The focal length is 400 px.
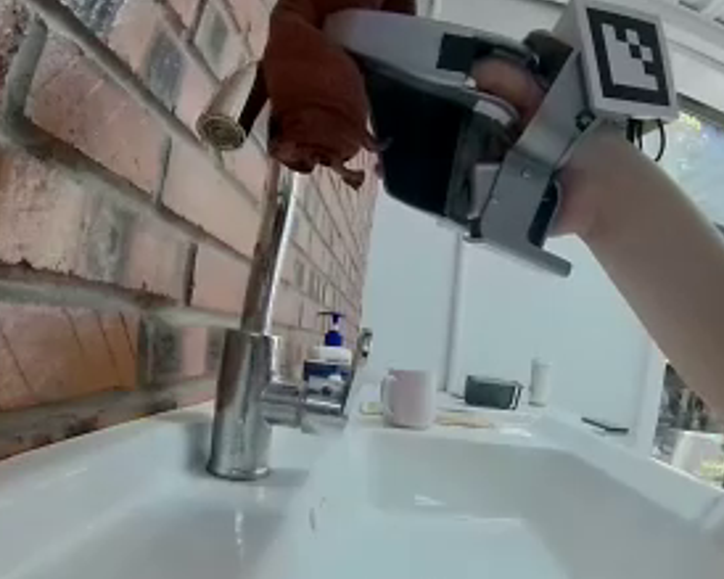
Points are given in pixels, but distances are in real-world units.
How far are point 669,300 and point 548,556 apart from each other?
0.370 m

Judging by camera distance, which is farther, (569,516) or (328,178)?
(328,178)

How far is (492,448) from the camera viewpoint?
20.72 inches

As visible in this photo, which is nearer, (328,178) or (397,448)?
(397,448)

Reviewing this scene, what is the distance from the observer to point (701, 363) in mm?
183

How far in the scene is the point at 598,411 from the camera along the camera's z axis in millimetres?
1262

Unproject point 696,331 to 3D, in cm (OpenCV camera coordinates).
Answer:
(18.6, 1.3, 18.2)

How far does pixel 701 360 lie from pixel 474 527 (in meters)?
0.385

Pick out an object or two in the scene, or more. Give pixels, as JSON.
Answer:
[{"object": "cloth", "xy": [318, 48]}, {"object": "faucet", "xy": [241, 408]}, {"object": "small bottle", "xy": [328, 350]}, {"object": "mug", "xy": [405, 395]}]

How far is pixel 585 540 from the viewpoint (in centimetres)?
36.5

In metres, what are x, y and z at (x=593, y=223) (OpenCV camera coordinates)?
(0.131, -0.044, 0.215)

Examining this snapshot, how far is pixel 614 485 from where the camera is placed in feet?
1.232

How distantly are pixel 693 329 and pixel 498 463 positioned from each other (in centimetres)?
40.1

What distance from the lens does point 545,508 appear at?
453 mm

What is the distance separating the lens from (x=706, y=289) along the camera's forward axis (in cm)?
17.7

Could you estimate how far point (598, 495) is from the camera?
0.395 m

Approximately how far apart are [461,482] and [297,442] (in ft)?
0.922
